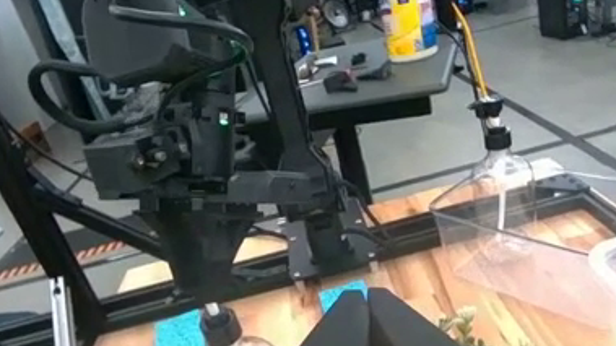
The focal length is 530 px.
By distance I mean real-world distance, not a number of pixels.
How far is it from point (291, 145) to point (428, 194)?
1.064ft

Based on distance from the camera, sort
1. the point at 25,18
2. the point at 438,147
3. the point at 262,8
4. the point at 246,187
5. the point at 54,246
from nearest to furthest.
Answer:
the point at 246,187
the point at 262,8
the point at 54,246
the point at 438,147
the point at 25,18

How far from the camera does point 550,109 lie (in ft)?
11.242

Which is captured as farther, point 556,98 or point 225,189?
point 556,98

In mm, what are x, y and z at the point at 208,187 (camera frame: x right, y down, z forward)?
(-71, 11, 382)

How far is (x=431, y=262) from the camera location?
0.713m

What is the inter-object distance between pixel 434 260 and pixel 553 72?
3.899 metres

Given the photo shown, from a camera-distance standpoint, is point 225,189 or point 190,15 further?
point 225,189

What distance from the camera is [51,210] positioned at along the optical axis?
2.237 ft

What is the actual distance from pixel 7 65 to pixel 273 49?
549.8 centimetres

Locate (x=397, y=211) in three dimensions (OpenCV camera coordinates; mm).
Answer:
(148, 66, 865)

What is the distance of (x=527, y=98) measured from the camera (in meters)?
3.722

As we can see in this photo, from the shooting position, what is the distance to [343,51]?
143.3 centimetres

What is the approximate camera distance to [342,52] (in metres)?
1.416

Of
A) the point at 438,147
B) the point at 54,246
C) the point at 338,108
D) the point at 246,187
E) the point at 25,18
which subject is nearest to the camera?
the point at 246,187

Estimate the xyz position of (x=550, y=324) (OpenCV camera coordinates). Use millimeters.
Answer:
(260, 162, 547)

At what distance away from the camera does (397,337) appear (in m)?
0.079

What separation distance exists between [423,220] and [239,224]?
1.496 feet

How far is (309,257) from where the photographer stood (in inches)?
29.79

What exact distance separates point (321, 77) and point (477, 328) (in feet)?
2.585

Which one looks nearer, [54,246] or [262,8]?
[262,8]

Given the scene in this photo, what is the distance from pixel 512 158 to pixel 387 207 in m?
0.281

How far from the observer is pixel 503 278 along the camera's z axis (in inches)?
23.68
